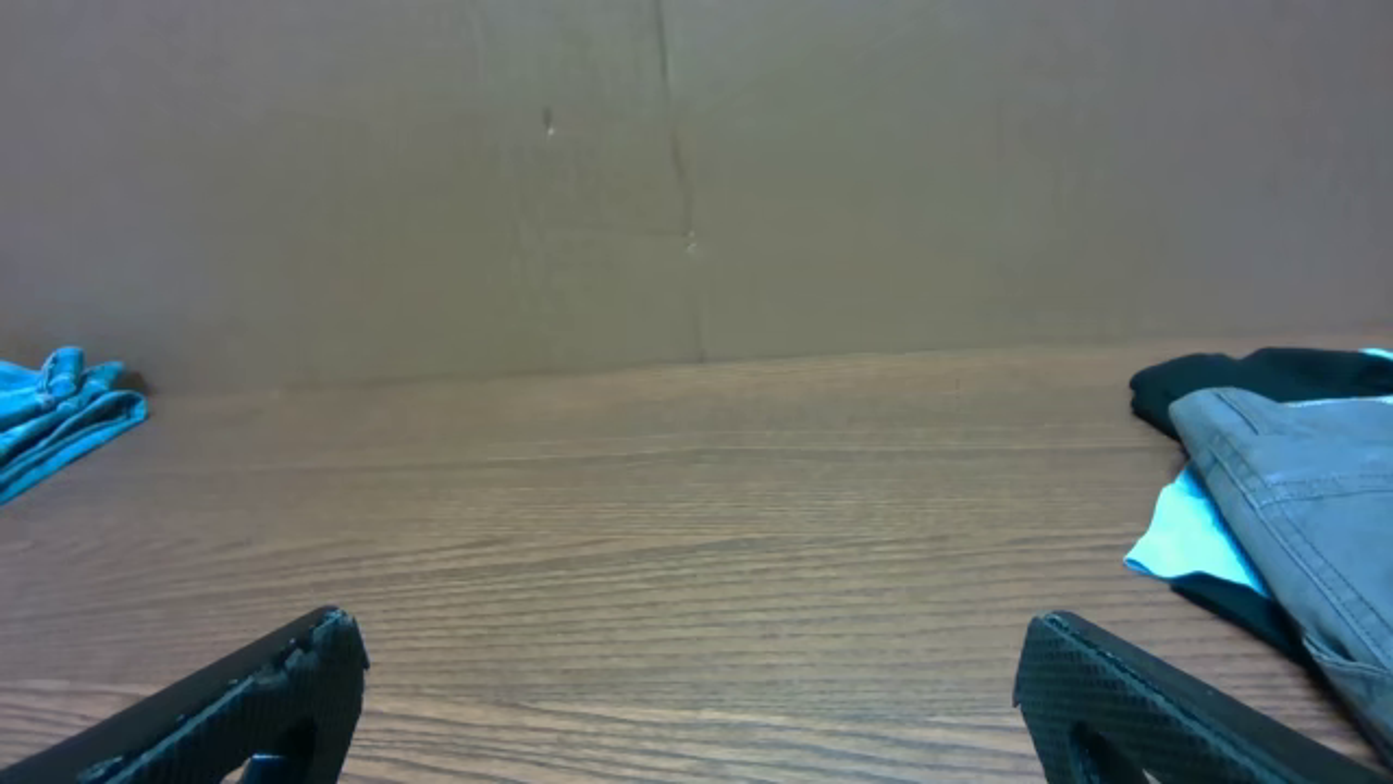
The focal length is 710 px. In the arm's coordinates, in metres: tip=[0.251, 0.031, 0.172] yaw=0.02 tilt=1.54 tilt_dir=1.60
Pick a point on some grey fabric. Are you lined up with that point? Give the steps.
Grey fabric: pixel (1293, 460)
Spot straight below the gripper: below the image
Offset right in the image ≈ 0.269 m
Offset up in the image ≈ 0.217 m
Image right, in the arm's axes = (cos(yaw), sin(yaw)) = (cos(0.02), sin(0.02)) = (1.000, 0.020)
Image up, in the arm's axes = (-sin(yaw), cos(yaw)) = (-0.020, 1.000)
Move = offset right · image right + offset up · image up = 0.269 · (1.000, 0.020) + 0.217 · (-0.020, 1.000) = (0.265, 0.222) m
Goal = tip + move = (0.251, 0.031) + (0.265, 0.222) = (0.516, 0.253) m
Distance to move = √(0.265² + 0.222²) = 0.346 m
Lined up (within 0.02 m)? 0.346 ≥ 0.02, so no
